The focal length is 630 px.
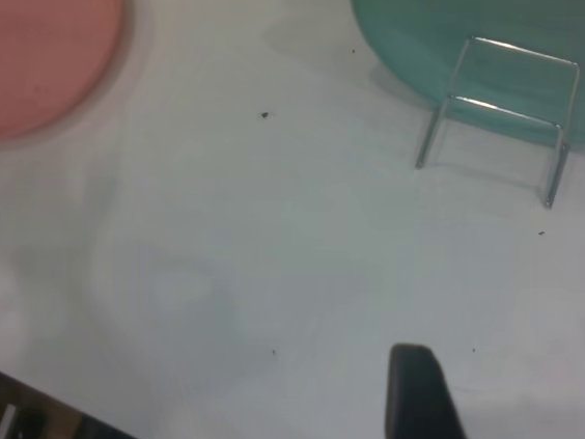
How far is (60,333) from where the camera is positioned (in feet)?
1.470

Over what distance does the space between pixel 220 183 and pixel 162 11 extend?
16.2 cm

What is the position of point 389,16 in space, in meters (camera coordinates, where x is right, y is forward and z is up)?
(0.059, 0.395, 0.125)

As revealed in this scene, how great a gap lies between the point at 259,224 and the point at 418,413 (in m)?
0.353

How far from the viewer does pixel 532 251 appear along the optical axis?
0.407 meters

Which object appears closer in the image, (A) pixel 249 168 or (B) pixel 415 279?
(B) pixel 415 279

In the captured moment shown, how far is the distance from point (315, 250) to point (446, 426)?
13.32 inches

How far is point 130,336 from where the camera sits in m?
0.438

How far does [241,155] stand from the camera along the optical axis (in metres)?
0.466

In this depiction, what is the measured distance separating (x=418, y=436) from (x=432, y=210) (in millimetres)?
346

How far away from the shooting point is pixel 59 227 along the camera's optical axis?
0.475m

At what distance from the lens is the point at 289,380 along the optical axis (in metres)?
0.409

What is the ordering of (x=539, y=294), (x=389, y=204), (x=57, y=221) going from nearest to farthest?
(x=539, y=294) < (x=389, y=204) < (x=57, y=221)

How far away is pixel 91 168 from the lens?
19.11 inches

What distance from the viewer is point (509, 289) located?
1.320ft

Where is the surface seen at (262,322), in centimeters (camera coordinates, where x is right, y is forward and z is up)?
(-2.0, 42.4, -6.9)

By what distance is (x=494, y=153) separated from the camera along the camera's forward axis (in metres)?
0.432

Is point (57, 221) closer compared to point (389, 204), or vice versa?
point (389, 204)

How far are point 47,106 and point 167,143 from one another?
0.107 metres

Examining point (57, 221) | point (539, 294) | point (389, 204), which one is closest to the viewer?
point (539, 294)

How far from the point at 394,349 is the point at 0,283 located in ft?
0.962

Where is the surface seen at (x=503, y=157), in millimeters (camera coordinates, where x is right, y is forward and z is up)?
(141, 430, 42)
